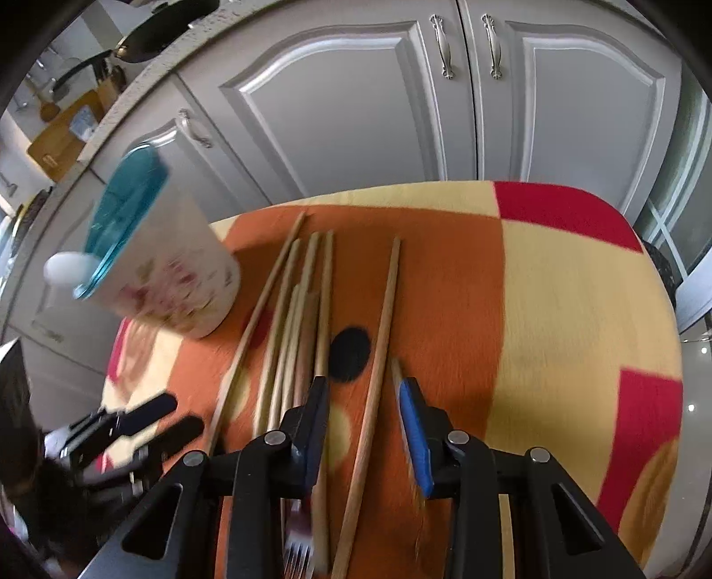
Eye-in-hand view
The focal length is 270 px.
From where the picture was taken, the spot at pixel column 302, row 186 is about 54.6 cm away.
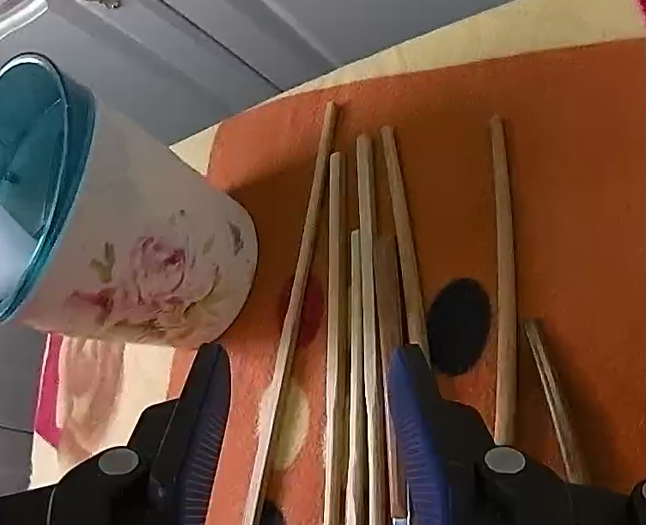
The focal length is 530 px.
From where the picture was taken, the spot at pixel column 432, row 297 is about 20.9 cm away.
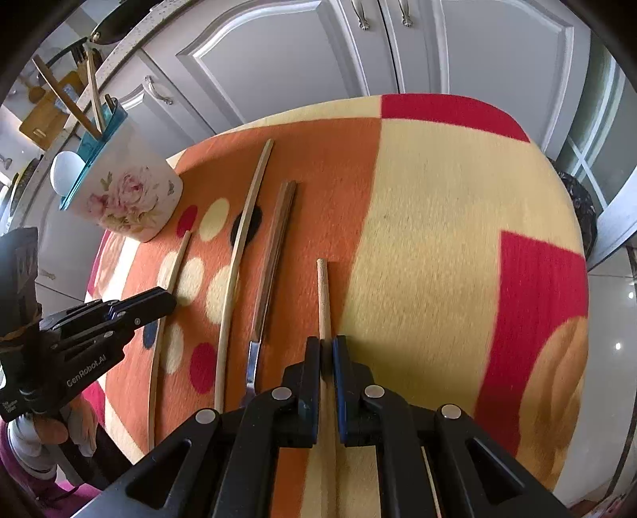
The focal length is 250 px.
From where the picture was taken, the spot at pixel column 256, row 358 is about 13.4 cm away.
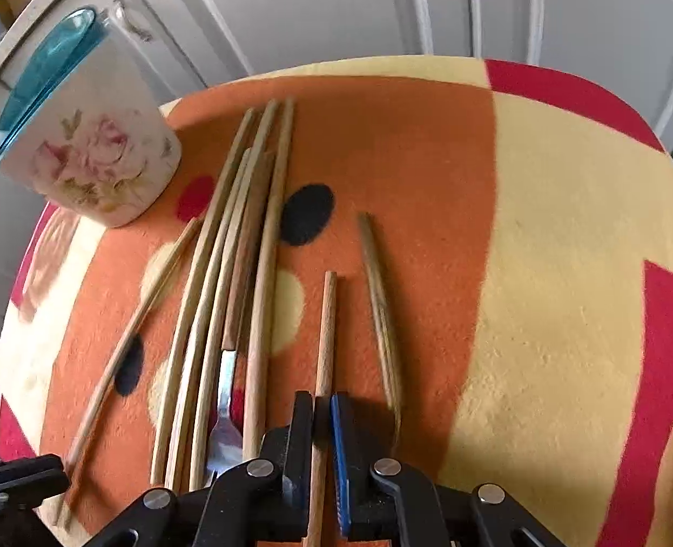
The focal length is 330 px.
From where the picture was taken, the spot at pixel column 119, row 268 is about 18.9 cm away.
